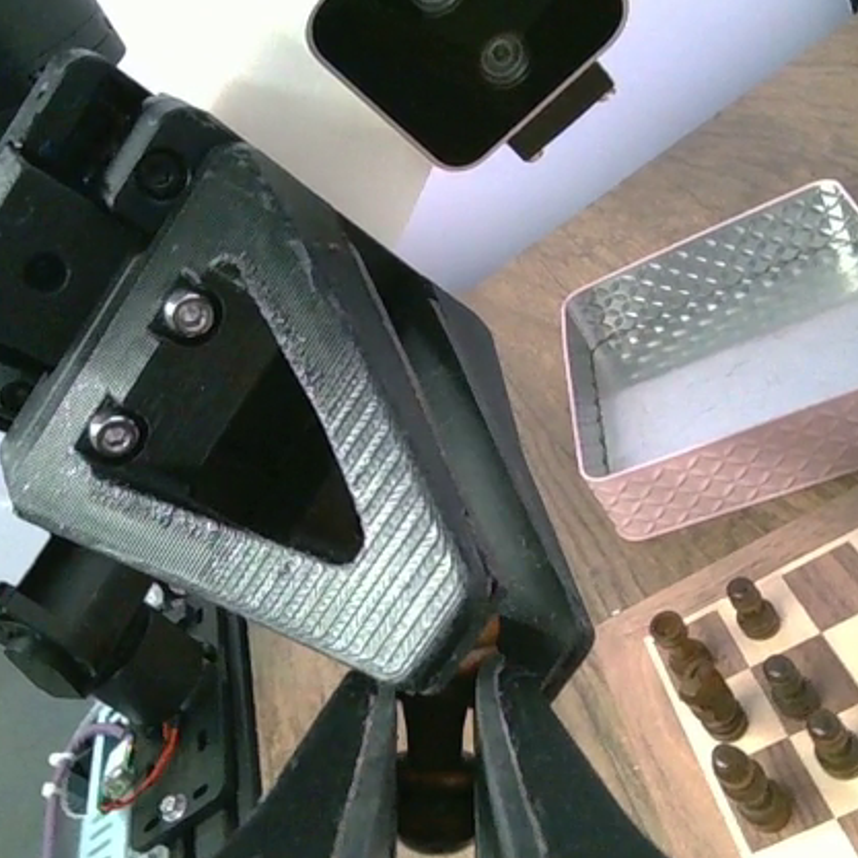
Relative to my fingertips, how far to the side is the empty pink patterned tin at pixel x=799, y=445? Report lengths in centimetres. No need to be exact. Say it as you would aloud. Answer: right seventeen centimetres
distance from camera to the empty pink patterned tin at pixel x=799, y=445? Report lengths in centimetres. No need to be exact. Say it as you would aloud. Answer: thirty-six centimetres
